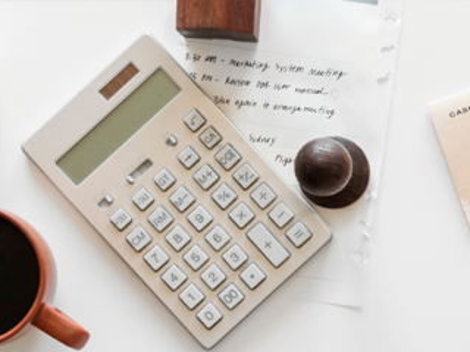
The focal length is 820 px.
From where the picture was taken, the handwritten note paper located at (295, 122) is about 54 cm away.
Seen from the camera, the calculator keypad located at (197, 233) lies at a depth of 53 cm.
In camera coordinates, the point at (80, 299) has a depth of 54 cm.
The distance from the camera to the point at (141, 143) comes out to 52 cm.
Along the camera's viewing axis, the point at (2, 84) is 54 cm out.
